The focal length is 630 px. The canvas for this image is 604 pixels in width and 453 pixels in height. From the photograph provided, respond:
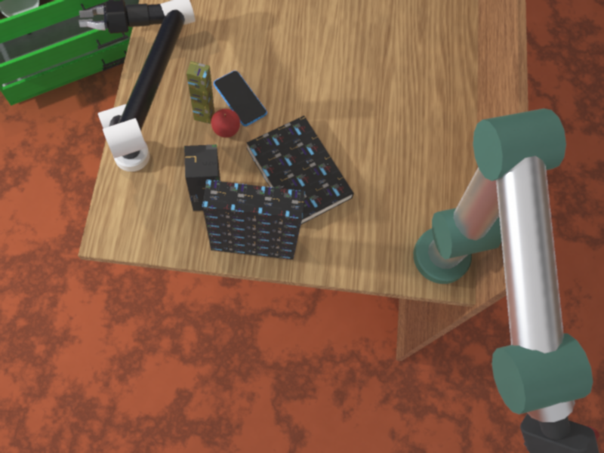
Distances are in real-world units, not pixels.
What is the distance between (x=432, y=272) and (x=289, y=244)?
348mm

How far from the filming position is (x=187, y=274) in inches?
92.50

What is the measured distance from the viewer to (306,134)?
61.97 inches

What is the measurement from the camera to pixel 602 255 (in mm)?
2504

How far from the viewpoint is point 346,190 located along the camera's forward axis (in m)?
1.53

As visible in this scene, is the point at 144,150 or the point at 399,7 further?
the point at 399,7

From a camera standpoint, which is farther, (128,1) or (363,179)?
(128,1)

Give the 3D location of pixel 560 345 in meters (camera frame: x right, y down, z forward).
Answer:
(0.398, 0.183, 0.971)

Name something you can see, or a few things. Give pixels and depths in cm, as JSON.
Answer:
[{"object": "book", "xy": [300, 166], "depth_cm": 154.2}, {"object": "phone", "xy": [240, 97], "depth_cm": 162.1}, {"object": "box", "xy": [253, 219], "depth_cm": 126.1}]

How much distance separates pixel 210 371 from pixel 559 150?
1.56 metres

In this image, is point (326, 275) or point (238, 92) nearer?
point (326, 275)

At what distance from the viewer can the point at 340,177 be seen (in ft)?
5.05

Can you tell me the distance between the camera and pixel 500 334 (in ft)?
7.75

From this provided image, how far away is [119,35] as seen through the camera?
225.4 centimetres

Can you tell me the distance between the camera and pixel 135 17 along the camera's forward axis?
1545 mm

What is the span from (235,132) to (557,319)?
88.9cm

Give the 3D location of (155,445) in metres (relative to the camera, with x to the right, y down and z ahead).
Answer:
(-0.498, 0.744, 2.138)

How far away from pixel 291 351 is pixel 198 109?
1.07 metres
